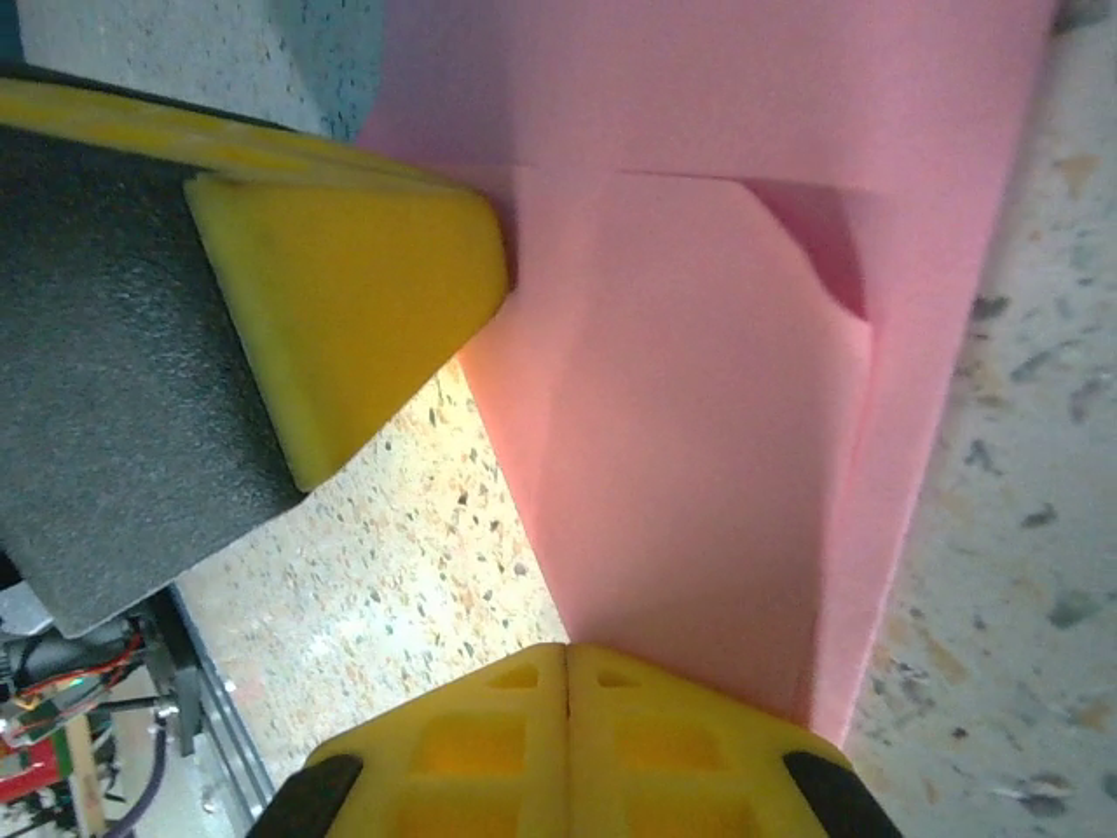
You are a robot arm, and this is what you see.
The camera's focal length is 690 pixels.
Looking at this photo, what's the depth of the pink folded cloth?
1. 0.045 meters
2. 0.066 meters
2. 0.066 meters
